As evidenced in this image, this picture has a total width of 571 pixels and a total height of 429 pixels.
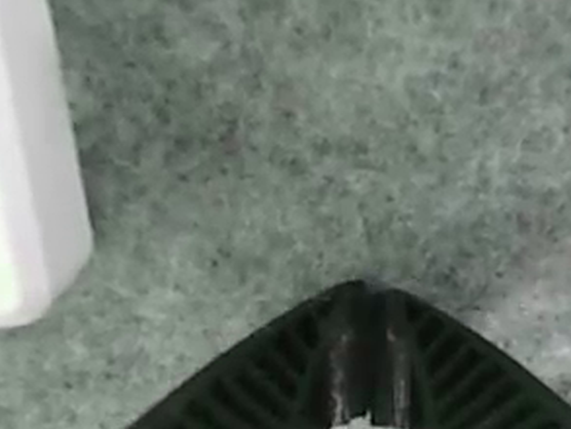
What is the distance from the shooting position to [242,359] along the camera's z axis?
0.376 ft

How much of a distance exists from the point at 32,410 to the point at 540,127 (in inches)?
3.67

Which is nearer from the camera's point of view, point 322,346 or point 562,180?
point 322,346

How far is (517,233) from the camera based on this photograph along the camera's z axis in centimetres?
14.2

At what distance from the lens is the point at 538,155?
138mm

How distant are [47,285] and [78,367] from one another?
0.107 feet

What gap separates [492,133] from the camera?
0.137 m

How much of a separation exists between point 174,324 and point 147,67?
0.042 metres

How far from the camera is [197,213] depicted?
14.2cm

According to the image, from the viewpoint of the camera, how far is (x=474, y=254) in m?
0.144

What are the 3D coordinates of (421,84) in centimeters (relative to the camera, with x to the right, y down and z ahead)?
(2.1, -2.0, 13.5)

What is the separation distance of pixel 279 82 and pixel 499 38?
0.113ft

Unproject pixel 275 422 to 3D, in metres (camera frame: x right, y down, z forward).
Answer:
(-0.001, 0.024, 0.106)

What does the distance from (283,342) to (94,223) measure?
0.041 meters

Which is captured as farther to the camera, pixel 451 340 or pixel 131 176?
pixel 131 176

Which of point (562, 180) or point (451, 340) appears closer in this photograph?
point (451, 340)

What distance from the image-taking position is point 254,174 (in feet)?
0.459

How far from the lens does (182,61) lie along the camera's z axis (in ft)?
0.441

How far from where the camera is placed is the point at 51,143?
124 mm

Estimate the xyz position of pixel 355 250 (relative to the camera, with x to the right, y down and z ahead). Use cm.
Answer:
(1.1, 0.6, 14.3)

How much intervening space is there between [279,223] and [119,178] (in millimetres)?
25
